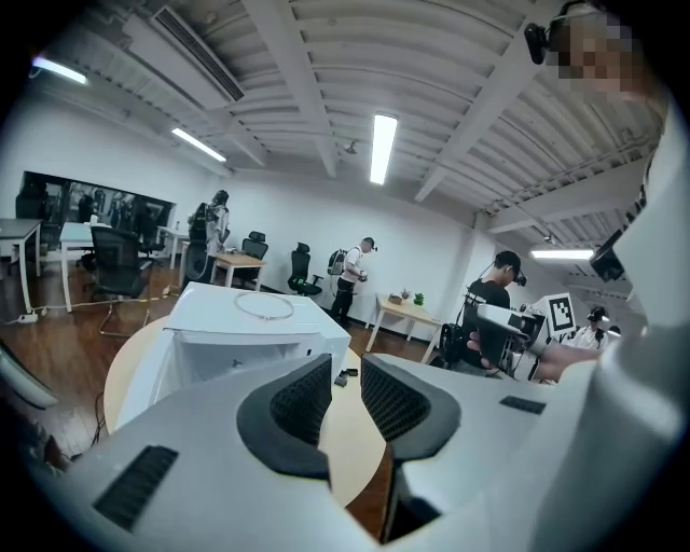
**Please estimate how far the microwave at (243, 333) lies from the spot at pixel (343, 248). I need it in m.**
2.90m.

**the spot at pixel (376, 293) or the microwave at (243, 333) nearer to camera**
The microwave at (243, 333).

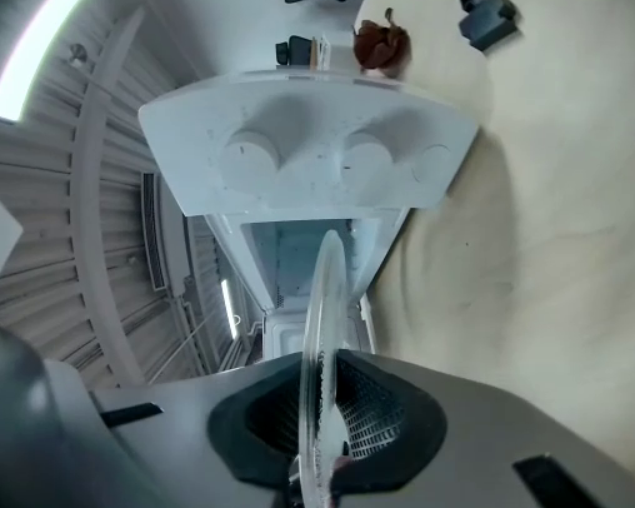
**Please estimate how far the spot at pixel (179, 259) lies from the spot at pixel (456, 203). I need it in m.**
3.10m.

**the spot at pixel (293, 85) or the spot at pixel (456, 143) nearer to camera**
The spot at pixel (293, 85).

